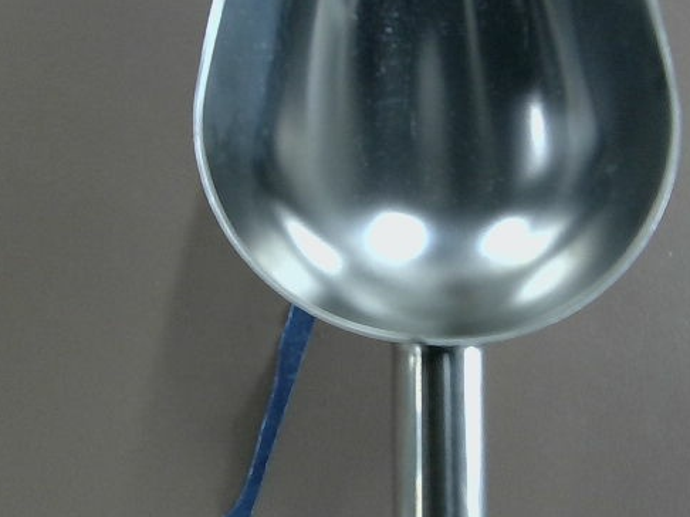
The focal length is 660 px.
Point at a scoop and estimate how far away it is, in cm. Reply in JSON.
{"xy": [437, 128], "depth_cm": 14.3}
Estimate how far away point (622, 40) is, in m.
0.140
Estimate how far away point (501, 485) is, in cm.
24.1
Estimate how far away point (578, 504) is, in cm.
24.1
